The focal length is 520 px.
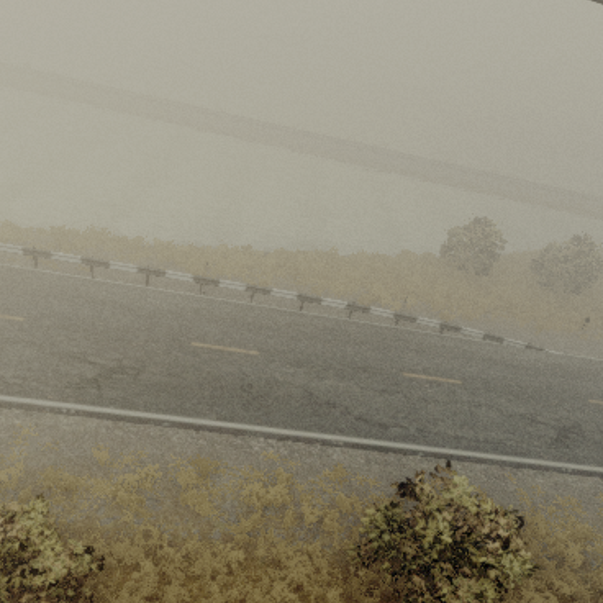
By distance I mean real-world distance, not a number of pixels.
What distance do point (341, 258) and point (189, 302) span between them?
31.9 ft

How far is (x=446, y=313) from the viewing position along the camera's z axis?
2338 cm

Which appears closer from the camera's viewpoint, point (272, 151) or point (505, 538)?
point (505, 538)

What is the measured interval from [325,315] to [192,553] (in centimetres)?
1209

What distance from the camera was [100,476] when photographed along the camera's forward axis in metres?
12.3

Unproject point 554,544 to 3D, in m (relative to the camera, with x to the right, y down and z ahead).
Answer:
(6.62, 6.35, 12.70)

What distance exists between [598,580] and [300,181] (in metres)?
33.1

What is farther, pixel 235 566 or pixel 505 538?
pixel 235 566

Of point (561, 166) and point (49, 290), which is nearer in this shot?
point (49, 290)

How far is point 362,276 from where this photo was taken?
85.3ft

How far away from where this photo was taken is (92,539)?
35.1 ft

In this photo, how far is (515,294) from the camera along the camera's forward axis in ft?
92.1

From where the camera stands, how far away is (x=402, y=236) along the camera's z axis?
33.7 m

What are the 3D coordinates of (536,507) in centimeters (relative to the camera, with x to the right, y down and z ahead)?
(672, 587, 1405)

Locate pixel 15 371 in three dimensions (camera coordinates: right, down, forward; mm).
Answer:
(-7964, 2021, 14769)

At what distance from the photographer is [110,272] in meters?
21.3

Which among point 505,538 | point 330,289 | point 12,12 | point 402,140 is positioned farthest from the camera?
point 12,12

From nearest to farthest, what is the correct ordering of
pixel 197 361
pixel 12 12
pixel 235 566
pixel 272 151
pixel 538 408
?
pixel 235 566 → pixel 197 361 → pixel 538 408 → pixel 272 151 → pixel 12 12

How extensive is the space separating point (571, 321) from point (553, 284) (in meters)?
2.99

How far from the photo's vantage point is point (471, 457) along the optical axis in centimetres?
1523
